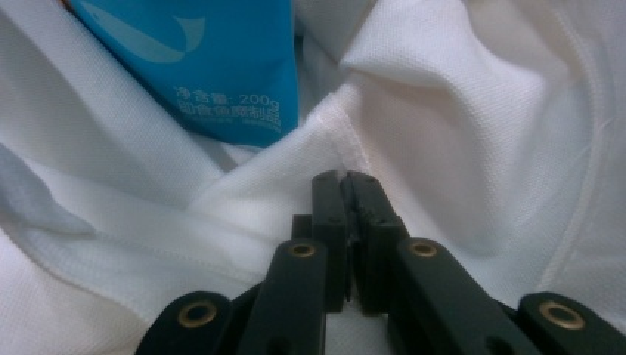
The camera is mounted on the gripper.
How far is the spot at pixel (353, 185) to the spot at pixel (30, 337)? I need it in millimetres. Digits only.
104
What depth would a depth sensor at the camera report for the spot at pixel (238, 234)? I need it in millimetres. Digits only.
118
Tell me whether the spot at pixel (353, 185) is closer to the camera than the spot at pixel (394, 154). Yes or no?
yes
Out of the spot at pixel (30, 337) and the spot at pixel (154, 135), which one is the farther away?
spot at pixel (154, 135)
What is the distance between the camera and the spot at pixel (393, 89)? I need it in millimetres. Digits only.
129
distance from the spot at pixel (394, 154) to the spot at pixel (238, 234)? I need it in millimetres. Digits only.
73
